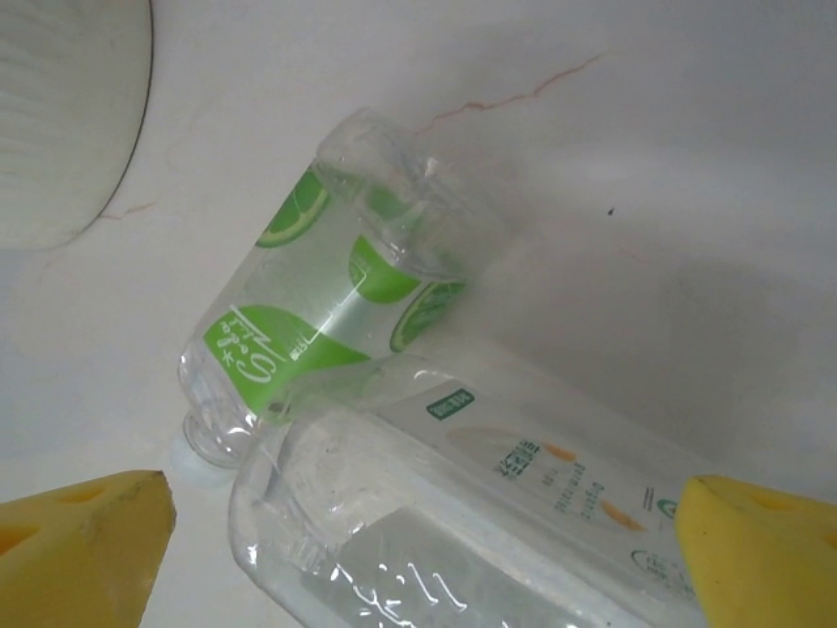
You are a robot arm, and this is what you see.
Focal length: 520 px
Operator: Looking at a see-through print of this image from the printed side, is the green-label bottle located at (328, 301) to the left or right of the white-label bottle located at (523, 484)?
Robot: Left.
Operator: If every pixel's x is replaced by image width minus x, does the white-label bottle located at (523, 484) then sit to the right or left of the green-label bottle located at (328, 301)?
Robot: Left.
